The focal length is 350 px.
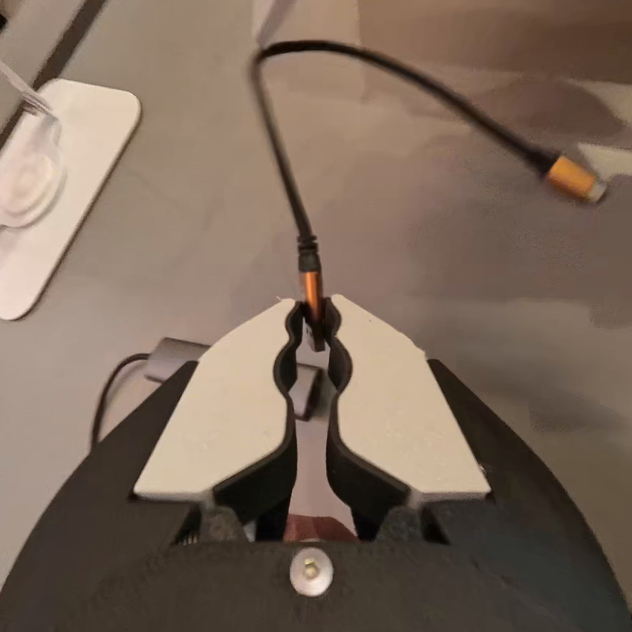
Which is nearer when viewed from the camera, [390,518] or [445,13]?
[390,518]

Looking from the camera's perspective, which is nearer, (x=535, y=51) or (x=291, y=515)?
(x=291, y=515)

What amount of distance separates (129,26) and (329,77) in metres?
0.253

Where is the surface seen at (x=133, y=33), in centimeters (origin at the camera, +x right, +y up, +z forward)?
(-17.8, 27.5, 35.1)

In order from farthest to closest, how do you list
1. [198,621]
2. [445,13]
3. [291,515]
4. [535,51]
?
[445,13] > [535,51] > [291,515] > [198,621]

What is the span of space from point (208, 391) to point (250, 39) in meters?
0.316

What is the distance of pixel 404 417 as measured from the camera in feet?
0.251

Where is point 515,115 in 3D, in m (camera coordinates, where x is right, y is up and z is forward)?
(0.109, 0.109, 0.196)

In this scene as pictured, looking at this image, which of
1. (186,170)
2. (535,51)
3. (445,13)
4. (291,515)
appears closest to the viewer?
(291,515)

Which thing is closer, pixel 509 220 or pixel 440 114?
pixel 509 220

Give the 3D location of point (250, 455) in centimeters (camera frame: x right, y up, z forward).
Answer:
(-1.3, -2.8, 6.8)

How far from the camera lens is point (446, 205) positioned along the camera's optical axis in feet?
0.641

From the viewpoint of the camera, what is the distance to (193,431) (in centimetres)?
7.3

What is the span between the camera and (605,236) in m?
0.165

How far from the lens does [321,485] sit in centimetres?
17.6

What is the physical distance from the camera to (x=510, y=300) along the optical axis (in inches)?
6.74

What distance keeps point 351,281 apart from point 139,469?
6.11 inches

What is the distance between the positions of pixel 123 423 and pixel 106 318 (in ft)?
0.719

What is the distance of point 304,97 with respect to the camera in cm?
25.2

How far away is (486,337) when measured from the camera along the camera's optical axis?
0.170 m

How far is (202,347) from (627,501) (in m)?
0.213

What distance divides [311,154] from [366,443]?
0.214m

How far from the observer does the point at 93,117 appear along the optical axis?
1.083 ft
